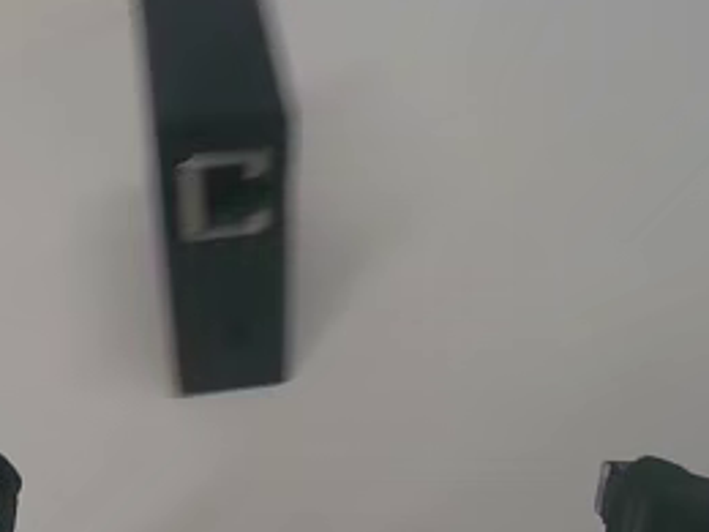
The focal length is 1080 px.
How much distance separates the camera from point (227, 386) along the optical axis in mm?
183

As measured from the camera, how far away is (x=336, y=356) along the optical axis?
0.19 metres

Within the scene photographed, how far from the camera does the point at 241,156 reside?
0.15 m

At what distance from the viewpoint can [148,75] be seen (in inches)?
6.14

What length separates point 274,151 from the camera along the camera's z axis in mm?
155

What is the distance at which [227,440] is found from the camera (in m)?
0.17
